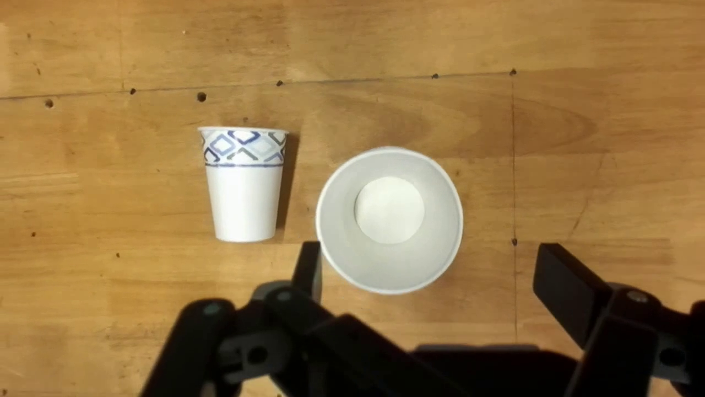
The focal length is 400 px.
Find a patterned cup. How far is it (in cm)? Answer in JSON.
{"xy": [243, 149], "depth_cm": 32.0}
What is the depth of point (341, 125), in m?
0.379
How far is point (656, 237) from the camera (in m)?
0.363
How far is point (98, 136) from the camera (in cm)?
40.0
